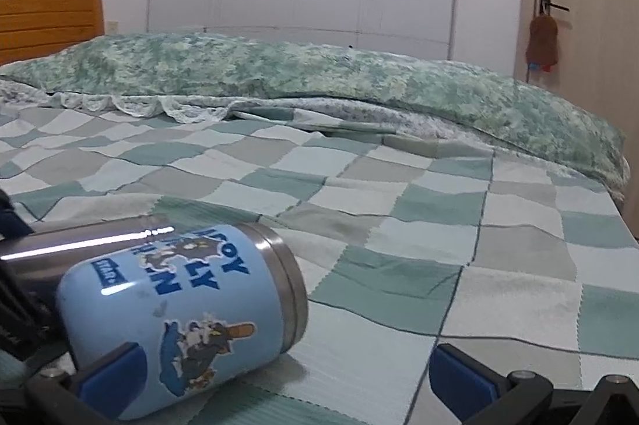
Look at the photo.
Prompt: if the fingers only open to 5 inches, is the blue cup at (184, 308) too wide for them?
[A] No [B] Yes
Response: A

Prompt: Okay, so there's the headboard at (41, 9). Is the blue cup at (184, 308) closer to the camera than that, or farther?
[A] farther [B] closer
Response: B

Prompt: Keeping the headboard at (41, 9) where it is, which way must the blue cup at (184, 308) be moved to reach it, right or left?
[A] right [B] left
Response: B

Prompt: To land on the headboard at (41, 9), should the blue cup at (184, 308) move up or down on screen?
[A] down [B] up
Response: B

